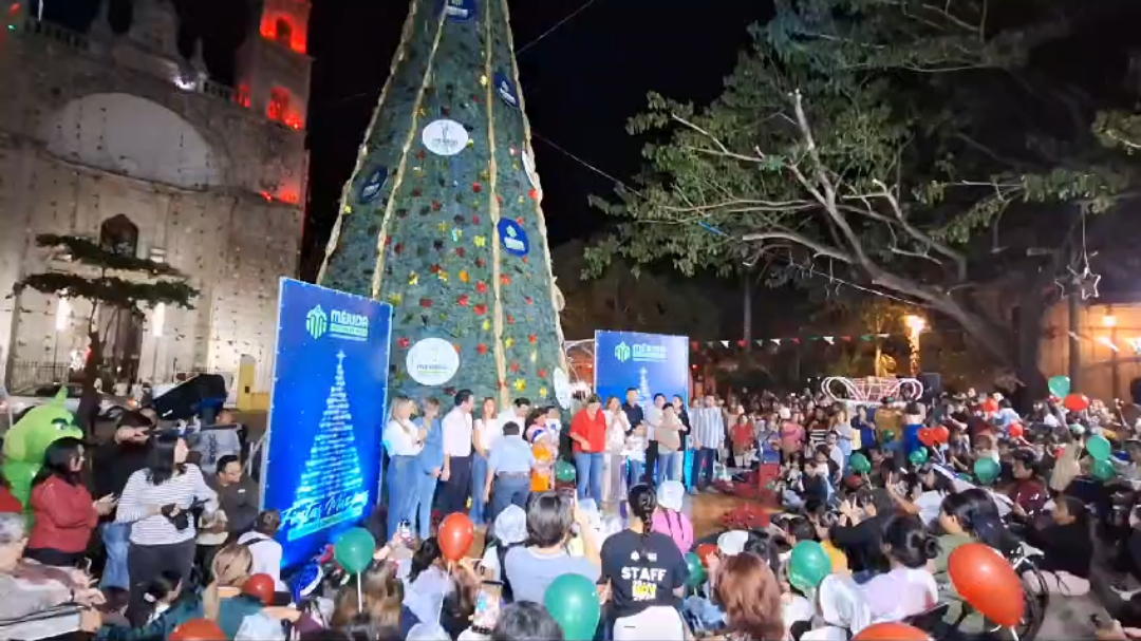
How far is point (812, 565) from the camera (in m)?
3.973
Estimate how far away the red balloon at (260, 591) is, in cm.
360.2
